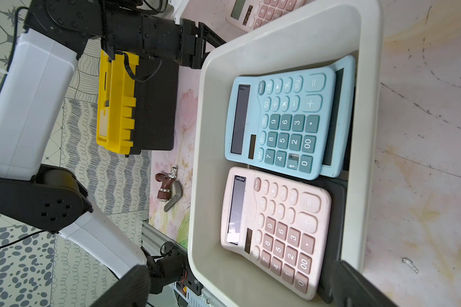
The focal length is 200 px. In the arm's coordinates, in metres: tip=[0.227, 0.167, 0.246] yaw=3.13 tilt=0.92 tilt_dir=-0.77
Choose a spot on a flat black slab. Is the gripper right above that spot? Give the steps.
Flat black slab: pixel (336, 233)
Going straight down, the gripper lands at: (342, 227)
Error right in the picture ≈ -0.006 m
Error up in the picture ≈ -0.006 m
Picture right, in the arm's axes = (cos(yaw), sin(yaw)) = (cos(3.13), sin(3.13)) = (-1.000, 0.012)
Picture up, in the arm's axes = (-sin(yaw), cos(yaw)) = (-0.012, -1.000)
Move = error right × picture right + error up × picture up = -0.006 × (-1.000, 0.012) + (-0.006) × (-0.012, -1.000) = (0.006, 0.006) m
Target = tip + move = (0.227, 0.167) + (0.006, 0.006) = (0.233, 0.173) m
Length of the move = √(0.006² + 0.006²) = 0.008 m
Lined up (within 0.02 m)? 0.008 < 0.02, so yes
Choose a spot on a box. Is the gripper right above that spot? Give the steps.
Box: pixel (208, 194)
Going straight down, the gripper lands at: (342, 227)
Error right in the picture ≈ -0.172 m
Error up in the picture ≈ 0.027 m
Picture right, in the arm's axes = (cos(yaw), sin(yaw)) = (cos(3.13), sin(3.13)) = (-1.000, 0.012)
Picture up, in the arm's axes = (-sin(yaw), cos(yaw)) = (-0.012, -1.000)
Move = error right × picture right + error up × picture up = -0.172 × (-1.000, 0.012) + 0.027 × (-0.012, -1.000) = (0.172, -0.029) m
Target = tip + move = (0.227, 0.167) + (0.172, -0.029) = (0.399, 0.138) m
Length of the move = √(0.172² + (-0.029)²) = 0.174 m
Lined up (within 0.02 m)? 0.174 ≥ 0.02, so no
